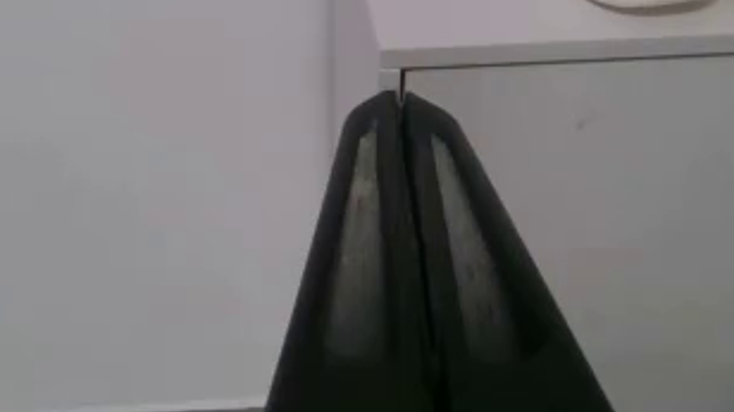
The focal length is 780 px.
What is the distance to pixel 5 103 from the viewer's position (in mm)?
533

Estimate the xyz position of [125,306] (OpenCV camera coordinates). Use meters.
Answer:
(-0.214, 0.088, 0.686)

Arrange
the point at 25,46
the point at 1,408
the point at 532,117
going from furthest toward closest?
the point at 1,408
the point at 25,46
the point at 532,117

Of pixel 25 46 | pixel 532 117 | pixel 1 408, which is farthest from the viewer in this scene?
pixel 1 408

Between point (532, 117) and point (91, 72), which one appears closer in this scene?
point (532, 117)

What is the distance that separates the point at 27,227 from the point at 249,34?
25.0 cm

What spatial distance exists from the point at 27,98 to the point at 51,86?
2.1cm

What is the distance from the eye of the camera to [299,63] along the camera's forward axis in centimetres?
53.9

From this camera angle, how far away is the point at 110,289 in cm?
66.9

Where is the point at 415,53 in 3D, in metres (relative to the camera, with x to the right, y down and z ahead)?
(0.016, -0.052, 0.264)

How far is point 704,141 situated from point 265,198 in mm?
373

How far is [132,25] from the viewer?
505 millimetres

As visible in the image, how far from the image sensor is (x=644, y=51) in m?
0.279

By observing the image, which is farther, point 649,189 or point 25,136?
point 25,136

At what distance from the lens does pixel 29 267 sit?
0.640m

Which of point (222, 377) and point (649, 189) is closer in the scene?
point (649, 189)

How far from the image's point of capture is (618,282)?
1.205 feet

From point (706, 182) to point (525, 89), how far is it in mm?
102

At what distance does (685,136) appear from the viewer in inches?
12.22

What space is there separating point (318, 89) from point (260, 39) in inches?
2.24

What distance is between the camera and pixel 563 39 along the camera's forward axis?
0.271 meters

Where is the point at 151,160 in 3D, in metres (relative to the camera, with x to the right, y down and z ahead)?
(-0.163, -0.034, 0.580)

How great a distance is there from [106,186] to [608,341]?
0.384m
